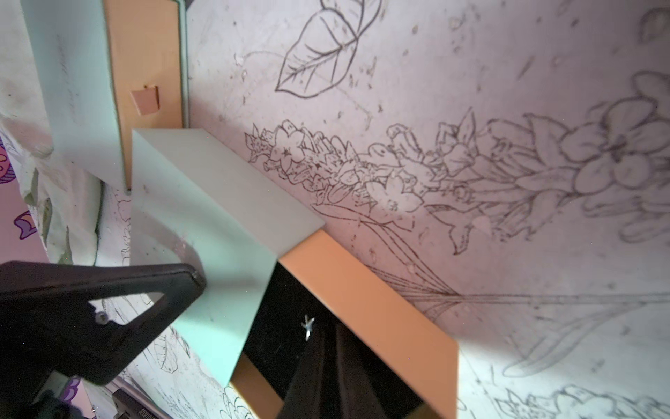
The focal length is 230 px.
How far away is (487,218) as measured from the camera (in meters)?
0.080

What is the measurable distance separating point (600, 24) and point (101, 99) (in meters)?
0.182

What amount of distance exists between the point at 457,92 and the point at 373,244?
61mm

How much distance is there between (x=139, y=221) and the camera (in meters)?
0.124

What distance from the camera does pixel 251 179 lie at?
11.3 cm

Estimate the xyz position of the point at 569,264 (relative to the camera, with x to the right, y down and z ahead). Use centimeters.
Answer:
(7.5, 1.7, 7.3)

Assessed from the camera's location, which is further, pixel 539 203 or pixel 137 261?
pixel 137 261

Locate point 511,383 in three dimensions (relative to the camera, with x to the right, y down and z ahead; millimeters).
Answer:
(69, 64, 90)

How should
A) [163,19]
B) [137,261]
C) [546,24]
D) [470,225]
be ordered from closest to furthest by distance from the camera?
[546,24] → [470,225] → [163,19] → [137,261]

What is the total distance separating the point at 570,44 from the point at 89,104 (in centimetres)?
19.2

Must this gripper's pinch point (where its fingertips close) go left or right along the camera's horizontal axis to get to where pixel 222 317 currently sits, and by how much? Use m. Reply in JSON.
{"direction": "left", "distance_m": 0.049}

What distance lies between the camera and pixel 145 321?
111 millimetres

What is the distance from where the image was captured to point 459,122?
7.7 centimetres

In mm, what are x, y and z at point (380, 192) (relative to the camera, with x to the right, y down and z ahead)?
(21, -5, 96)

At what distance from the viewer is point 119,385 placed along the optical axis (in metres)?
0.354

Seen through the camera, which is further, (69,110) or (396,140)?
(69,110)

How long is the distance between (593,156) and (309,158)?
93 mm

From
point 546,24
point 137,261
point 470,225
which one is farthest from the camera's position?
point 137,261

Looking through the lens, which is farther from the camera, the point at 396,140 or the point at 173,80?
the point at 173,80

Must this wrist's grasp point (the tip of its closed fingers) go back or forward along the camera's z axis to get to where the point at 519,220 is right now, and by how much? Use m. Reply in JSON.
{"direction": "back", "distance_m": 0.019}

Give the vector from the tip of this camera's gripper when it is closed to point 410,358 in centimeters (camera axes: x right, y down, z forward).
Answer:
(2.6, -0.5, -2.0)

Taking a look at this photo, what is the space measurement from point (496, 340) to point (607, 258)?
0.043 meters

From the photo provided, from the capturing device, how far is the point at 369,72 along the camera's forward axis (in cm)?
8.7

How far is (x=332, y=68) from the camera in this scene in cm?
9.3

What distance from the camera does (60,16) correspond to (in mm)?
110

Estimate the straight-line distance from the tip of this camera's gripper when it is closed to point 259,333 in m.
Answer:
0.047

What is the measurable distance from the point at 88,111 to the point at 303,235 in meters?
0.127
